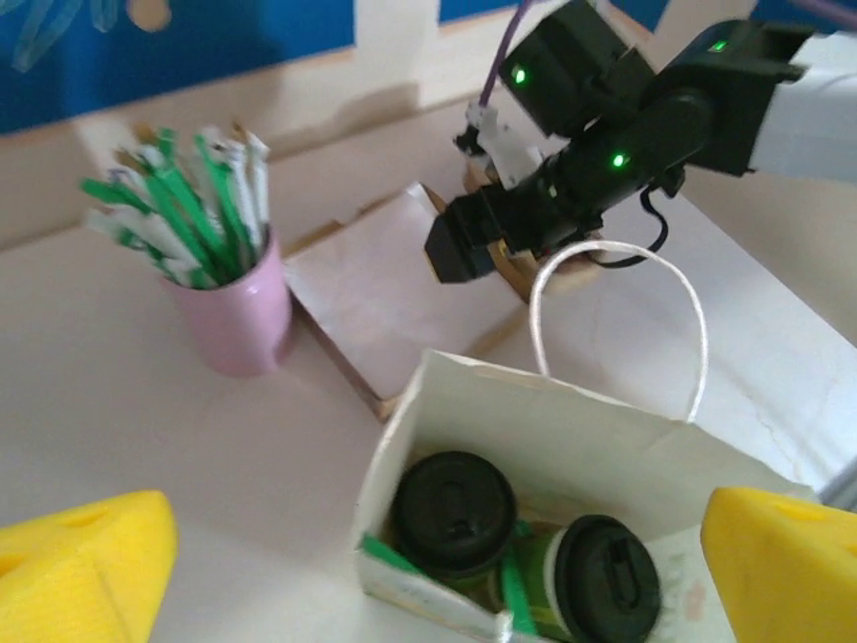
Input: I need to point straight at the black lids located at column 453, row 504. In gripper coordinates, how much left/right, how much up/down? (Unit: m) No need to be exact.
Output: right: 0.01 meters, down: 0.20 meters
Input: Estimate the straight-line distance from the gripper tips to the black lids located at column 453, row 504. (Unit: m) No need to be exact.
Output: approx. 0.28 meters
